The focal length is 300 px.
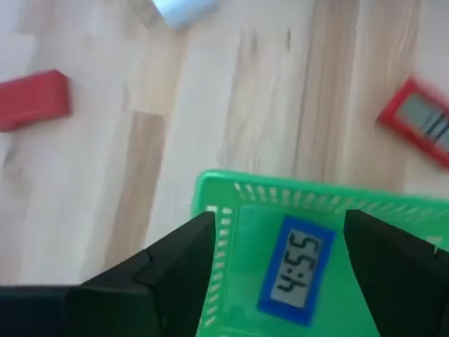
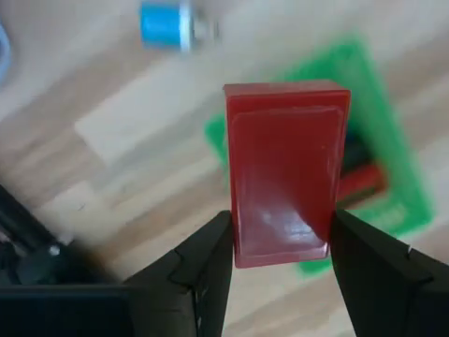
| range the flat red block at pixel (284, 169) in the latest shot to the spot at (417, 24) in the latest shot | 21.3 cm. |
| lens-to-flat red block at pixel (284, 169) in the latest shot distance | 8.9 cm. |
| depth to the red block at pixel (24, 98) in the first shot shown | 25.7 cm. |
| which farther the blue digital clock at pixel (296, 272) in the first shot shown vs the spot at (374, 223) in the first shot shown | The blue digital clock at pixel (296, 272) in the first shot shown. |
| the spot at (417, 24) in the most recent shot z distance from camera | 21.7 cm. |
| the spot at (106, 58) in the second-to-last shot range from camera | 26.7 cm. |
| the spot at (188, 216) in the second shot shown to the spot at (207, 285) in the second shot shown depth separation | 23.9 cm. |
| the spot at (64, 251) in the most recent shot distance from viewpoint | 31.9 cm. |
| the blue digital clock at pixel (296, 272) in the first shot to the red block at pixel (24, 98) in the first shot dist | 24.9 cm. |
